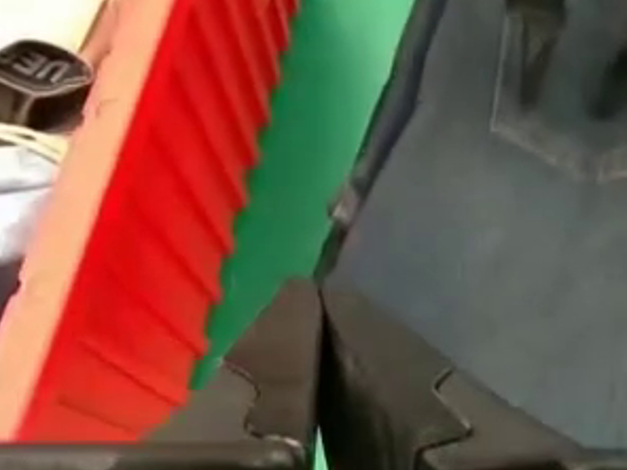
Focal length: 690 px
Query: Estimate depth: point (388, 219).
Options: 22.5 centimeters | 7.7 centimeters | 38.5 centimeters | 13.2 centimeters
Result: 38.5 centimeters
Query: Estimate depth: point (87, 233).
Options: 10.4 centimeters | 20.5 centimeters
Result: 20.5 centimeters
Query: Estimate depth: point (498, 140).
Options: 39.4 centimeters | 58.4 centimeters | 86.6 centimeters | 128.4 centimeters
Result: 39.4 centimeters
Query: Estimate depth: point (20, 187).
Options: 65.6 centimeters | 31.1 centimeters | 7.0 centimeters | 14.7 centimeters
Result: 31.1 centimeters
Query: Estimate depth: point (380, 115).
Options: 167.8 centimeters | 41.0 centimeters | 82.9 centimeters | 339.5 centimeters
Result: 41.0 centimeters
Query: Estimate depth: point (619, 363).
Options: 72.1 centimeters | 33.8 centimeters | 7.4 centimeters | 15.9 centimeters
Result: 33.8 centimeters
